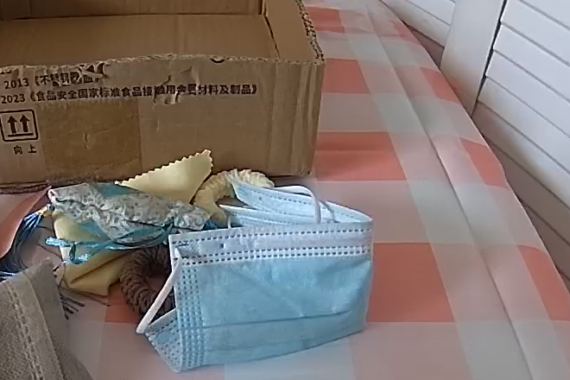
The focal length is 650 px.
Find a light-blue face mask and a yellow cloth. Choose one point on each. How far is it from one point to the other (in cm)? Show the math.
Light-blue face mask: at (273, 284), depth ≈ 27.0 cm
Yellow cloth: at (176, 180), depth ≈ 33.9 cm
Difference across the image ≈ 7.2 cm
Depth difference = 33.9 - 27.0 = 6.9 cm
Total distance = sqrt(difference across the image^2 + depth difference^2) = sqrt(7.2^2 + 6.9^2) = 10.0 cm
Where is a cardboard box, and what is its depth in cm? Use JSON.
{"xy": [85, 66], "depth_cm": 30.9}
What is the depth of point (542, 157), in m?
0.46
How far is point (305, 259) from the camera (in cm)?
26.9
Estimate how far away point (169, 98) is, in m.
0.33
